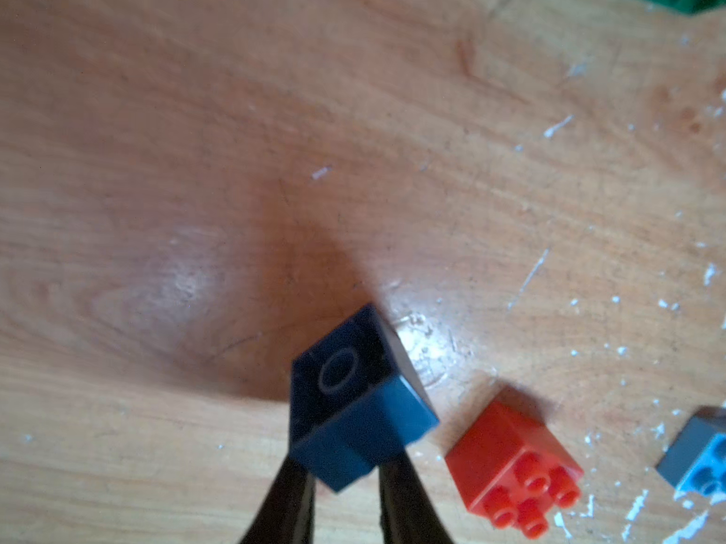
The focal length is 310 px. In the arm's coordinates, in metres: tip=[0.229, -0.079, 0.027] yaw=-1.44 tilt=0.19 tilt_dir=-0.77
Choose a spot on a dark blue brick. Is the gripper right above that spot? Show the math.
Dark blue brick: at (360, 408)
Going straight down, the gripper lands at: (342, 441)
Error right in the image ≈ 0.002 m
Error up in the image ≈ 0.028 m
Image right, in the arm's axes = (cos(yaw), sin(yaw)) = (cos(-1.44), sin(-1.44)) = (0.130, -0.991)
Image up, in the arm's axes = (-sin(yaw), cos(yaw)) = (0.991, 0.130)
Move = error right × image right + error up × image up = 0.002 × (0.130, -0.991) + 0.028 × (0.991, 0.130) = (0.028, 0.002) m
Target = tip + move = (0.229, -0.079) + (0.028, 0.002) = (0.257, -0.077) m
Length of the move = √(0.028² + 0.002²) = 0.028 m
Lined up (within 0.02 m)? 0.028 ≥ 0.02, so no
